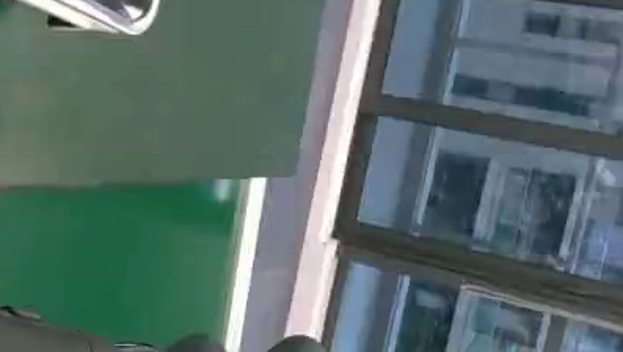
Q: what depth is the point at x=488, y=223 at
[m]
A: 2.86
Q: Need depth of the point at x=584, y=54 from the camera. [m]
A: 2.81
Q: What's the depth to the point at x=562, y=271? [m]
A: 2.74
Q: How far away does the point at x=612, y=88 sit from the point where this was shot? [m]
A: 2.76
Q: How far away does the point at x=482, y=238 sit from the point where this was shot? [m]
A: 2.86
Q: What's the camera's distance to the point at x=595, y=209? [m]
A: 2.73
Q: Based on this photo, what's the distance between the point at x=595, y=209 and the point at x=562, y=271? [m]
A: 0.28
